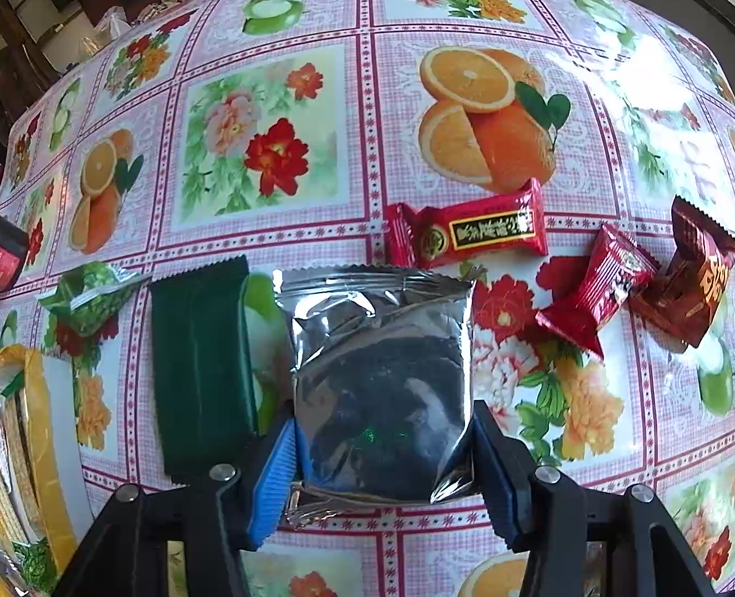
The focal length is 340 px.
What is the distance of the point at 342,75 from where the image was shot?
147 millimetres

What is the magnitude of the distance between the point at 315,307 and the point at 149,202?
135mm

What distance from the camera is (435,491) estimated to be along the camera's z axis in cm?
9.0

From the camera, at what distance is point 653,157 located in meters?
0.124

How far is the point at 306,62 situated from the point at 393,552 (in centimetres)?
23.2

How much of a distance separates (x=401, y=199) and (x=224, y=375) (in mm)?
101

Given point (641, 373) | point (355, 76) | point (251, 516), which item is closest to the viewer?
point (251, 516)

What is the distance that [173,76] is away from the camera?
0.539ft

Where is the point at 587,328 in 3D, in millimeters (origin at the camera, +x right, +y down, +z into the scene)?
(83, 10, 109)

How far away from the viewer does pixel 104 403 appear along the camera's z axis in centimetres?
13.0

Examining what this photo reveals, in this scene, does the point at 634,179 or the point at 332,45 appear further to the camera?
the point at 332,45

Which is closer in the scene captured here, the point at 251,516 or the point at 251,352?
the point at 251,516

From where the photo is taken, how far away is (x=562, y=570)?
0.131ft

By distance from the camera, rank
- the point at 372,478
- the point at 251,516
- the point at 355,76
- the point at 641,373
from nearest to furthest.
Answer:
the point at 251,516 < the point at 372,478 < the point at 641,373 < the point at 355,76

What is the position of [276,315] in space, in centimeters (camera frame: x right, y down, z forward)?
(-3.7, 0.7, 13.5)

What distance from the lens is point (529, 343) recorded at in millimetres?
124

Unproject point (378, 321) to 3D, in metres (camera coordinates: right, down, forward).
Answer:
(0.003, 0.007, 0.105)

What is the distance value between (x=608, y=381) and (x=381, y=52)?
0.192 meters

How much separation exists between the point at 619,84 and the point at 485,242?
0.494 feet

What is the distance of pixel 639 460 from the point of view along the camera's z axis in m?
0.101

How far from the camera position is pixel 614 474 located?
0.333 feet

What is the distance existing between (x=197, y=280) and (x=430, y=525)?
0.444 ft
